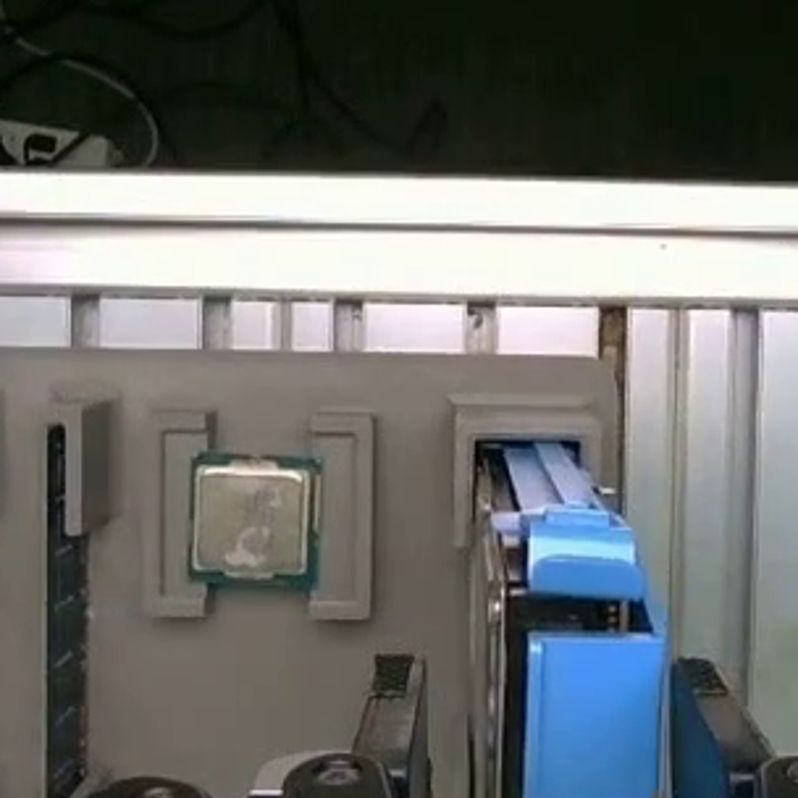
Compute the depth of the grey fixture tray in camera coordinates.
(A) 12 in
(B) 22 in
A

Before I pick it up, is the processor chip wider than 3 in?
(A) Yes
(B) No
B

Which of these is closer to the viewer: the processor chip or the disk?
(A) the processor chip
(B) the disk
B

